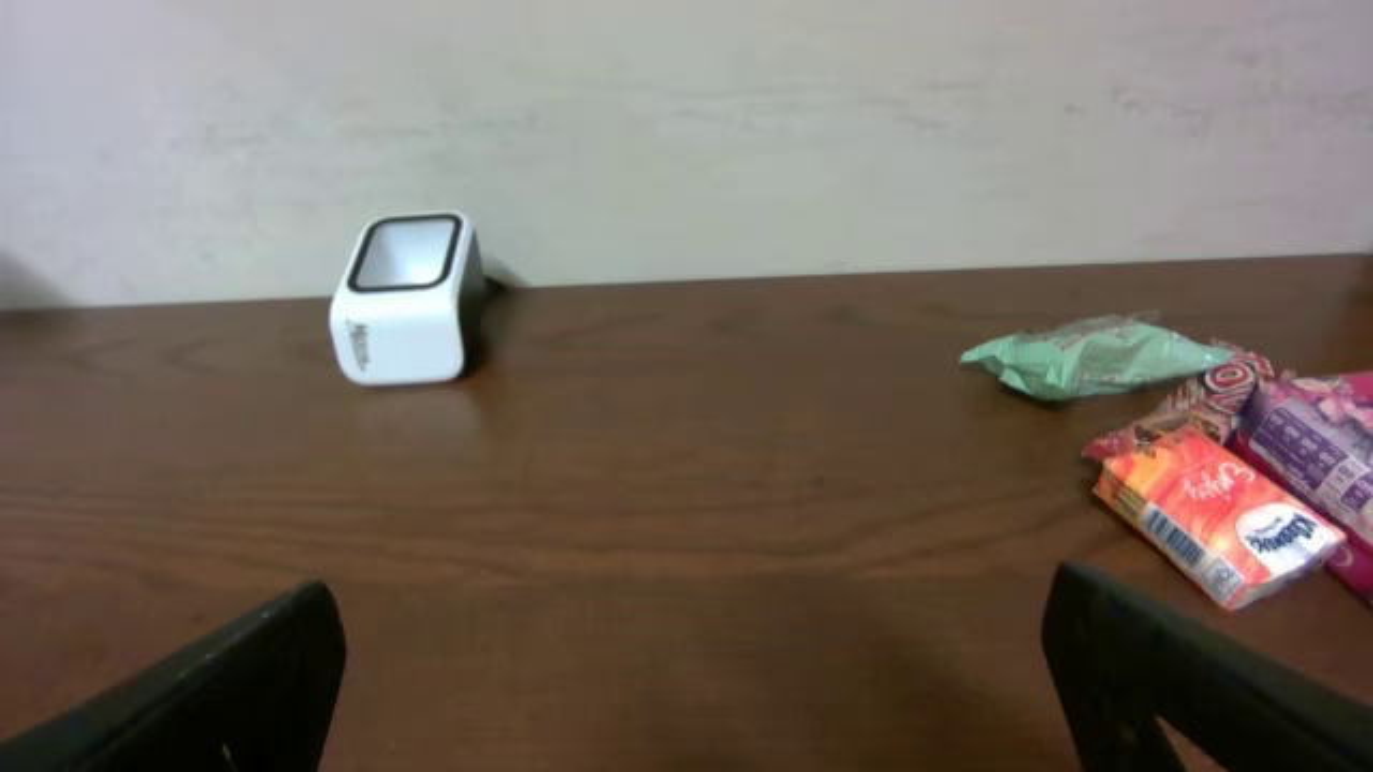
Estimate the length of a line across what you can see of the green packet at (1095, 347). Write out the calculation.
Physical span: about 4.6 cm
Endpoints: (1092, 318), (1101, 392)
Span in pixels = sqrt((1101 - 1092)^2 + (392 - 318)^2) = 75 px
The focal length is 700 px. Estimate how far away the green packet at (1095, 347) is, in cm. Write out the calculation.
Distance from the camera = focal length * physical span / span in pixels = 700 * 4.6 / 75 = 42.9 cm
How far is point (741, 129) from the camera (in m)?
0.550
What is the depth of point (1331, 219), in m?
0.571
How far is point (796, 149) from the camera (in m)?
0.556
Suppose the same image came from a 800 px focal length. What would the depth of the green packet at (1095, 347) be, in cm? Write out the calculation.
Distance from the camera = focal length * physical span / span in pixels = 800 * 4.6 / 75 = 49.1 cm
